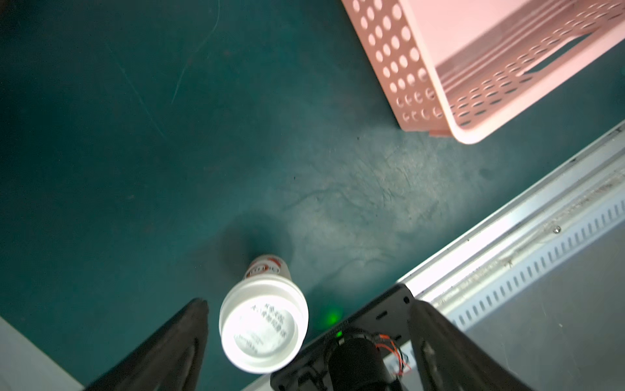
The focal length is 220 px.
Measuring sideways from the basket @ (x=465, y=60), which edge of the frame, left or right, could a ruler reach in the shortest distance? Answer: right
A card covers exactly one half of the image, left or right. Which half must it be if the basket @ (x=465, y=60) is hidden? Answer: right
